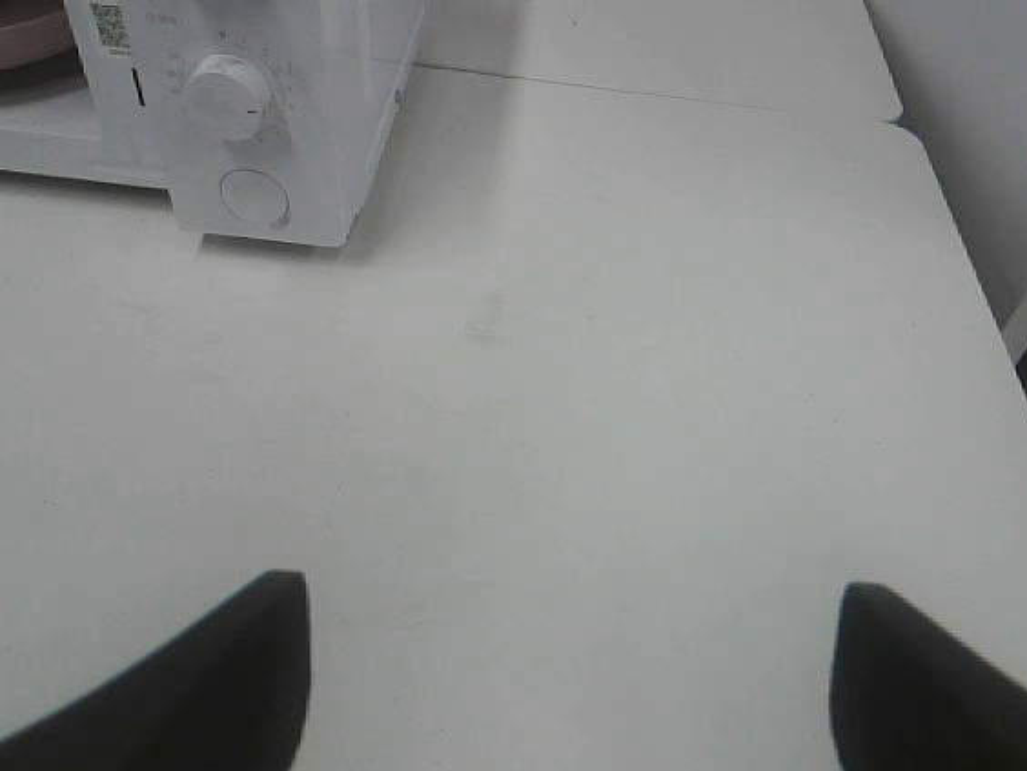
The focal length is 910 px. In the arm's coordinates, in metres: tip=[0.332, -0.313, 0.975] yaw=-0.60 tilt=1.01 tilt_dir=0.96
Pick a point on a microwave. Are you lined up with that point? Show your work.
Microwave: pixel (248, 108)
Where the gripper would land, going straight down: below the image
Gap right in the image ≈ -0.150 m
Gap up in the image ≈ 0.324 m
Image right, in the arm's axes = (cos(yaw), sin(yaw)) = (cos(-0.60), sin(-0.60)) = (0.825, -0.565)
Image up, in the arm's axes = (-sin(yaw), cos(yaw)) = (0.565, 0.825)
Move = gap right × image right + gap up × image up = -0.150 × (0.825, -0.565) + 0.324 × (0.565, 0.825) = (0.059, 0.352) m
Target = tip + move = (0.332, -0.313) + (0.059, 0.352) = (0.391, 0.039) m
Distance to move = √(0.059² + 0.352²) = 0.357 m
Lined up (within 0.02 m)? 0.357 ≥ 0.02, so no
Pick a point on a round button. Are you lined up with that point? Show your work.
Round button: pixel (252, 195)
Where the gripper would land, going straight down: below the image
Gap right in the image ≈ -0.165 m
Gap up in the image ≈ 0.334 m
Image right, in the arm's axes = (cos(yaw), sin(yaw)) = (cos(-0.60), sin(-0.60)) = (0.825, -0.565)
Image up, in the arm's axes = (-sin(yaw), cos(yaw)) = (0.565, 0.825)
Move = gap right × image right + gap up × image up = -0.165 × (0.825, -0.565) + 0.334 × (0.565, 0.825) = (0.053, 0.369) m
Target = tip + move = (0.332, -0.313) + (0.053, 0.369) = (0.385, 0.056) m
Distance to move = √(0.053² + 0.369²) = 0.373 m
Lined up (within 0.02 m)? 0.373 ≥ 0.02, so no
